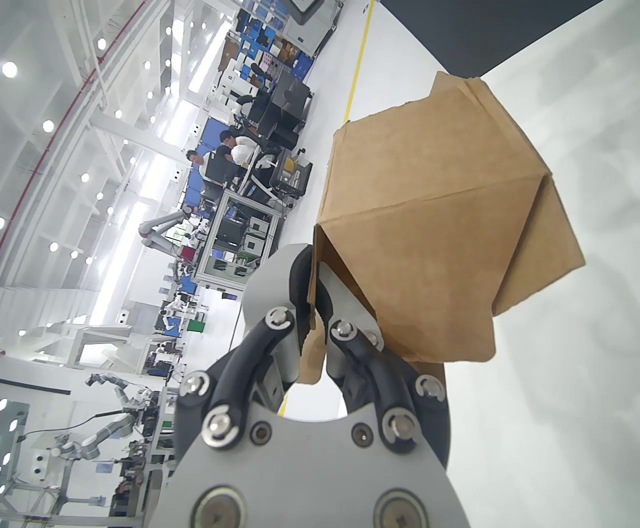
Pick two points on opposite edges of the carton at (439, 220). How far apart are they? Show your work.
Physical size: about 11.5 cm
Edges: (360, 119), (509, 309)
Size in the image = sqrt((509 - 360)^2 + (309 - 119)^2) = 241 px
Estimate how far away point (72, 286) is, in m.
5.650
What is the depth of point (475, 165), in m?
0.086
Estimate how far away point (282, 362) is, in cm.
8.5
